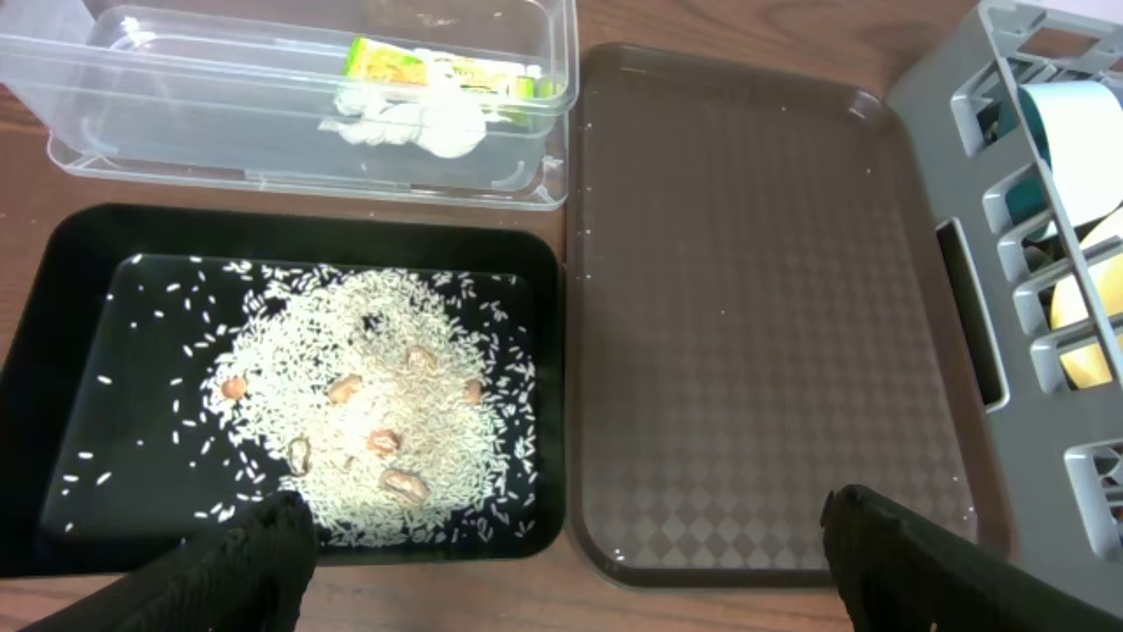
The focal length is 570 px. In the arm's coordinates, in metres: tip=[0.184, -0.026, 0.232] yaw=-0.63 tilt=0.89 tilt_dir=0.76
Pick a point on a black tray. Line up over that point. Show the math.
Black tray: at (64, 418)
Where the gripper would land: (472, 552)
Error right in the picture ≈ -0.215 m
Error up in the picture ≈ 0.061 m
Picture right, in the arm's axes = (cos(yaw), sin(yaw)) = (cos(-0.63), sin(-0.63)) = (0.808, -0.589)
Picture up, in the arm's axes = (-sin(yaw), cos(yaw)) = (0.589, 0.808)
Move = error right × picture right + error up × picture up = -0.215 × (0.808, -0.589) + 0.061 × (0.589, 0.808) = (-0.138, 0.176) m
New position = tip + move = (0.184, -0.026) + (-0.138, 0.176) = (0.046, 0.150) m
Length of the move = √((-0.138)² + 0.176²) = 0.224 m
Already lined up (within 0.02 m)? 0.224 ≥ 0.02, so no
